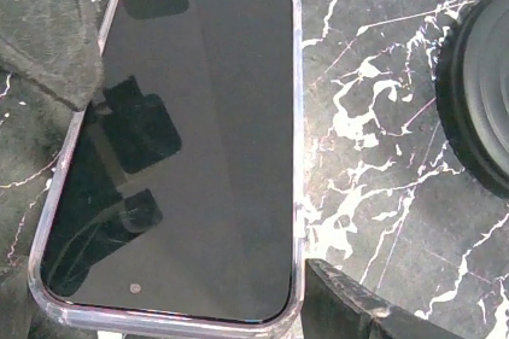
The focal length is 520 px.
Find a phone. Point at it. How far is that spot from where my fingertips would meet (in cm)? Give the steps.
Where the fingertips would meet: at (166, 269), depth ≈ 14.9 cm
Phone: at (165, 255), depth ≈ 14.4 cm
Ahead = object depth - fingertip depth = 14.4 - 14.9 = -0.5 cm
Right of the fingertips ≈ 0.0 cm
Down from the fingertips ≈ -0.4 cm
Straight-line distance = sqrt(ahead^2 + right^2 + down^2) = sqrt((-0.5)^2 + 0.0^2 + (-0.4)^2) = 0.6 cm
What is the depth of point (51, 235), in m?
0.145
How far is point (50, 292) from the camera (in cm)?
13.8
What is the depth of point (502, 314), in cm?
25.8
